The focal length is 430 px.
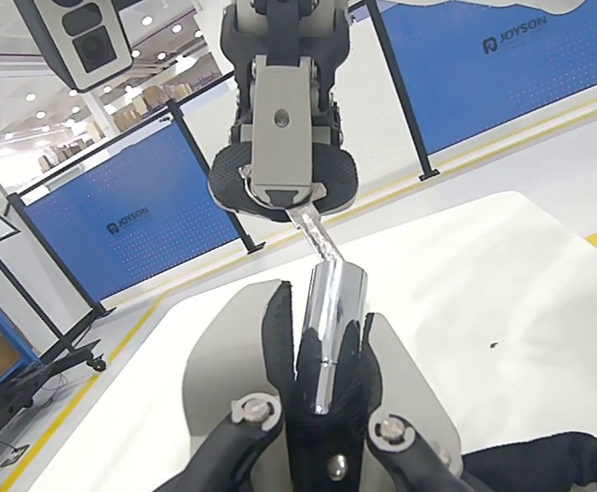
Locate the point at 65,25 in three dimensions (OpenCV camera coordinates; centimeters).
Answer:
(-9.7, -9.1, 19.4)

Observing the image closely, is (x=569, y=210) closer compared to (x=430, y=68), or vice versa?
(x=569, y=210)

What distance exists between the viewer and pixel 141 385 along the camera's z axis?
522 mm

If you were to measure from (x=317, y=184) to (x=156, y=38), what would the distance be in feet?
18.006

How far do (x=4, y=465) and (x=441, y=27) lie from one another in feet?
11.105

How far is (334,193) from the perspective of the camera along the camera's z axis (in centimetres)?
16.4

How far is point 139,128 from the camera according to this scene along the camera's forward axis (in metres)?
3.284

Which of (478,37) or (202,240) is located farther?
(202,240)

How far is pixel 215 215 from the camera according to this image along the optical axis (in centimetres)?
335.9

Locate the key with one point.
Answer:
[318,239]

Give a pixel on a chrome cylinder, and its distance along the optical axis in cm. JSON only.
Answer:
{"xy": [332, 327], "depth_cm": 11.5}

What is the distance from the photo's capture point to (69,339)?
3.295m

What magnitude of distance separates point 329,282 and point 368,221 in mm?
2740

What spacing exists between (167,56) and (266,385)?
531.0cm

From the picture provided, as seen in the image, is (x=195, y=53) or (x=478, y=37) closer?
(x=478, y=37)

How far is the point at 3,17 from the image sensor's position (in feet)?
13.847

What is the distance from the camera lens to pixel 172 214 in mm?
3394

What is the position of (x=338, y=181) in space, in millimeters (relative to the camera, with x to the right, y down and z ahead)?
(15, -24, 165)

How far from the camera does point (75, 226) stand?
3520 mm
